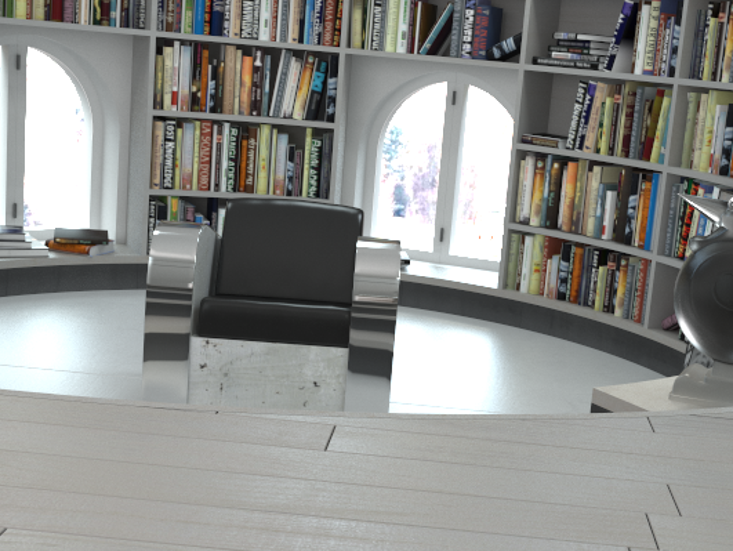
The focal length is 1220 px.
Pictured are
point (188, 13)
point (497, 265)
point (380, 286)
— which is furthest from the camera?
point (497, 265)

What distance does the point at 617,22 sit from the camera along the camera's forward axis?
18.2 feet

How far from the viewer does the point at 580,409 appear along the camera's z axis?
4.67 metres

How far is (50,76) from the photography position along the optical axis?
24450mm

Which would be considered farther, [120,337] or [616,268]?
[616,268]

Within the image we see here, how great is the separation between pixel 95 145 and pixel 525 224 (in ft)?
7.54

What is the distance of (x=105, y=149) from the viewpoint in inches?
257

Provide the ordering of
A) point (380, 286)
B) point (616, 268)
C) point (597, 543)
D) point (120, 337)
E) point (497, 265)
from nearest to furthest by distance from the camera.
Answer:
1. point (597, 543)
2. point (380, 286)
3. point (120, 337)
4. point (616, 268)
5. point (497, 265)

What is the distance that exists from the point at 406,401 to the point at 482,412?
29 centimetres

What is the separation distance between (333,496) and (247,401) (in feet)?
8.05

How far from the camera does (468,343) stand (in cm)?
563

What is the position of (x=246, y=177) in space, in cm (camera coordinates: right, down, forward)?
(-61, -50, 632)

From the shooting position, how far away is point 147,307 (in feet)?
13.2

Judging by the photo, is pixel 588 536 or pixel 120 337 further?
pixel 120 337

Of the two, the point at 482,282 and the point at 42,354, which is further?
the point at 482,282

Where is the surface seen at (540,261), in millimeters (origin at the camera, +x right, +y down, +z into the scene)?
(855, -68, 5974)

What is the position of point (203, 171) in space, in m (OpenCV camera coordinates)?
(-0.82, -0.52, 6.25)

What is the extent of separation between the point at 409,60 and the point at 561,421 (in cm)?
461

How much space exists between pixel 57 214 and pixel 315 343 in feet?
72.1

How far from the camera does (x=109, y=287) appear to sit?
6171 millimetres

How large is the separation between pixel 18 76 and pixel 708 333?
25.0 feet

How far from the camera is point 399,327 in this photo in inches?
229

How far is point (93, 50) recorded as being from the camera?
20.5ft
